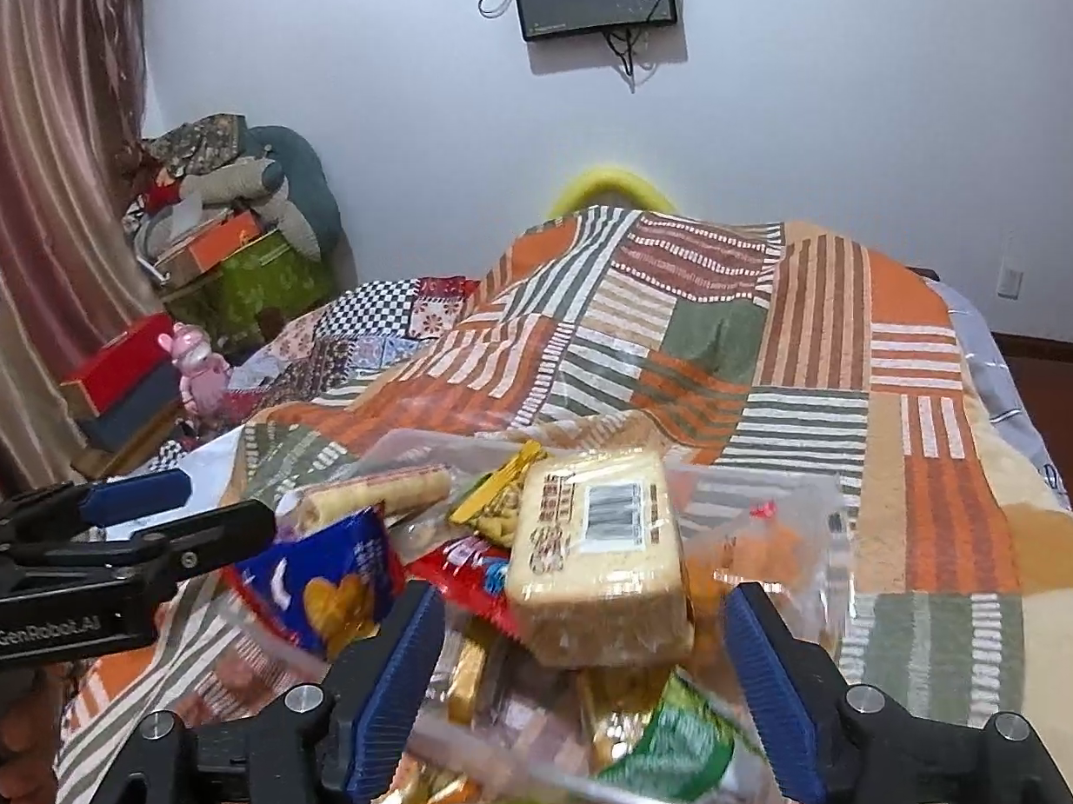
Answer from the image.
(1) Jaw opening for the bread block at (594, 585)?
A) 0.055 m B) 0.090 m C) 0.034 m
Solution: A) 0.055 m
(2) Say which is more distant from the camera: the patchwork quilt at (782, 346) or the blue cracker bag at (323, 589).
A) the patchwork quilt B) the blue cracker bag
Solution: A) the patchwork quilt
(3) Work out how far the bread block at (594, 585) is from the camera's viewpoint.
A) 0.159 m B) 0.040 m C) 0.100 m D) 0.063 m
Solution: A) 0.159 m
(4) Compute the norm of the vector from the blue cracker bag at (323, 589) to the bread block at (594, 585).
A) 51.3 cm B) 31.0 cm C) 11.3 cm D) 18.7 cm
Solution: C) 11.3 cm
